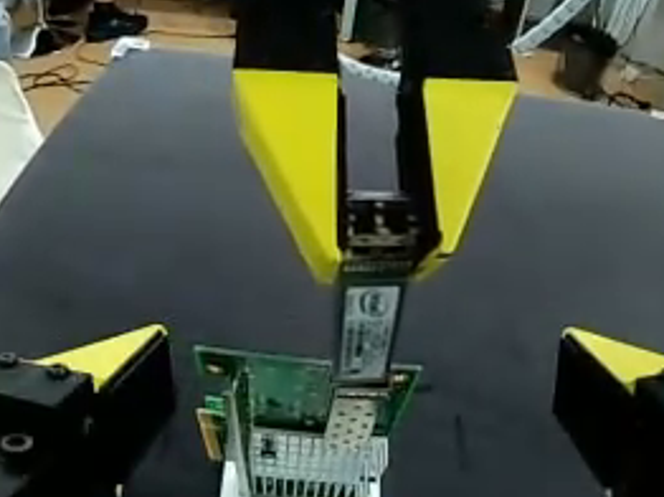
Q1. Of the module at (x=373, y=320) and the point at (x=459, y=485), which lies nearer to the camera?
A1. The module at (x=373, y=320) sits closer.

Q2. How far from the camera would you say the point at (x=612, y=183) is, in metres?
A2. It's about 0.467 metres away.

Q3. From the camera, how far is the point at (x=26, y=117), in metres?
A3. Estimated at 1.075 metres.

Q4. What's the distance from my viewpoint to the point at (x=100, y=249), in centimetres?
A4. Its depth is about 35.7 centimetres.

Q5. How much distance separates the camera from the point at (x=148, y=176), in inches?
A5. 16.3 inches.

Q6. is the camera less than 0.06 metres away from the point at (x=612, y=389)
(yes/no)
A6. No.

